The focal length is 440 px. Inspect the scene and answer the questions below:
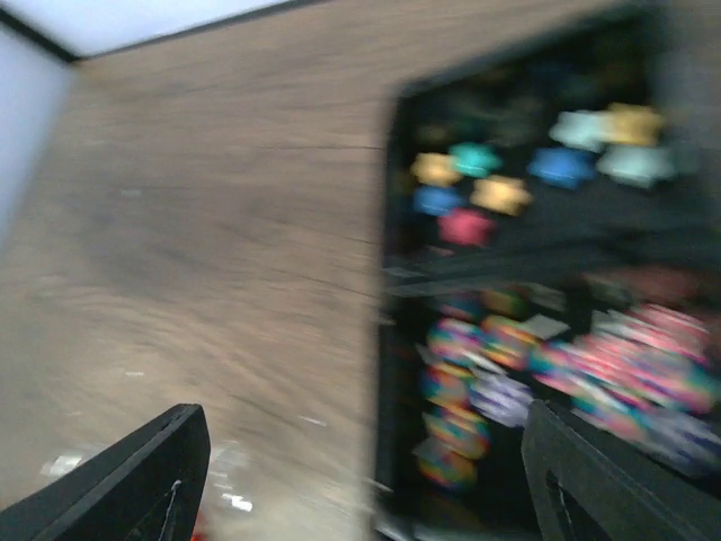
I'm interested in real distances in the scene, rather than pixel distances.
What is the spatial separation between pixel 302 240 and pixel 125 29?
0.595m

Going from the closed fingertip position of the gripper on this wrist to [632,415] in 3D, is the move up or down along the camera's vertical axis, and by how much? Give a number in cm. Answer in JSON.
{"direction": "down", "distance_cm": 3.8}

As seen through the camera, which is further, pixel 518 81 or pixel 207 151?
pixel 207 151

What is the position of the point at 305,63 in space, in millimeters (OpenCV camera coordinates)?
(-53, -210, 445)

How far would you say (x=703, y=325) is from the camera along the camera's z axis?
211 mm

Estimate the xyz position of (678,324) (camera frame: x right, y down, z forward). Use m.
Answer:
(0.160, 0.027, 0.218)

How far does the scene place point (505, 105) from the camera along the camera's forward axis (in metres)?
0.265

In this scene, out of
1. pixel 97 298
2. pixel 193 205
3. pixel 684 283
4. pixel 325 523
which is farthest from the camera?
pixel 97 298

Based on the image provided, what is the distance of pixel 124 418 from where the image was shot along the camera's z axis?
0.446 m

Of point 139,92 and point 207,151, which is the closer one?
point 207,151

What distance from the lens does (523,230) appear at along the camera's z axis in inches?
10.65

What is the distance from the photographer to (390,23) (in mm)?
395

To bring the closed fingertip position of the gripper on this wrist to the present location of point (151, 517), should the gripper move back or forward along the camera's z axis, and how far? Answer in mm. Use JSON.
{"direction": "back", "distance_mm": 19}

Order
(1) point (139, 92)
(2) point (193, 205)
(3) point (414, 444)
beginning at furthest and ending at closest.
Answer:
(1) point (139, 92), (2) point (193, 205), (3) point (414, 444)

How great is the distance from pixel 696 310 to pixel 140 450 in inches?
9.72

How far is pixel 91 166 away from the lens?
65.7 cm

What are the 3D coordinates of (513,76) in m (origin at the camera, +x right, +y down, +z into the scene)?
(0.086, -0.108, 0.243)

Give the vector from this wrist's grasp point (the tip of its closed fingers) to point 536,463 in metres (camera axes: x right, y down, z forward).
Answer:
(0.035, 0.005, -0.006)

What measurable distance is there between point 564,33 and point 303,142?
24.9 centimetres

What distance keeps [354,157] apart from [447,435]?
232mm

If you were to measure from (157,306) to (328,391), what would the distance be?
247mm

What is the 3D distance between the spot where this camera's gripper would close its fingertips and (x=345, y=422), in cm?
22.6

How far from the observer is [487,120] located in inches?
10.91

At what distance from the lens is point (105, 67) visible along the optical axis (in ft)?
2.427

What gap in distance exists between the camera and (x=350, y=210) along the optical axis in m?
0.359

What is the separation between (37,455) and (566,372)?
0.588 meters

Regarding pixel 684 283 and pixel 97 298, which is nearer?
pixel 684 283
